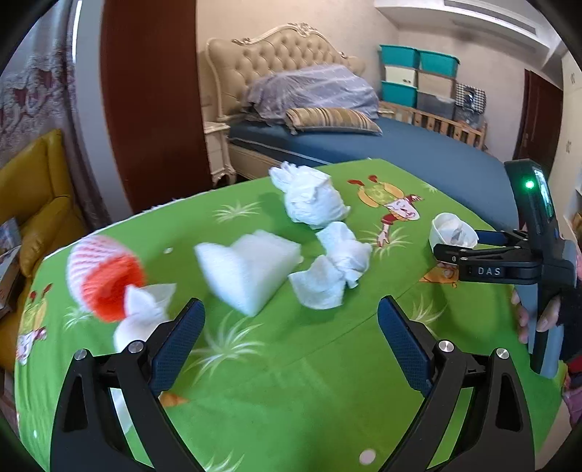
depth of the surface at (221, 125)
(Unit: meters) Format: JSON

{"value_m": 1.375}

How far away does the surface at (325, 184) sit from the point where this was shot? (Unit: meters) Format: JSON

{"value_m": 0.256}

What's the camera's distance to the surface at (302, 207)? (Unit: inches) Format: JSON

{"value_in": 10.1}

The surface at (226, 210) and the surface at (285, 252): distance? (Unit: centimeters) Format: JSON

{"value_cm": 15.6}

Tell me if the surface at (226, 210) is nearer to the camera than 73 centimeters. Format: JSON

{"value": true}

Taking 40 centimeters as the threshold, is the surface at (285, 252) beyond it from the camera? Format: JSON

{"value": false}

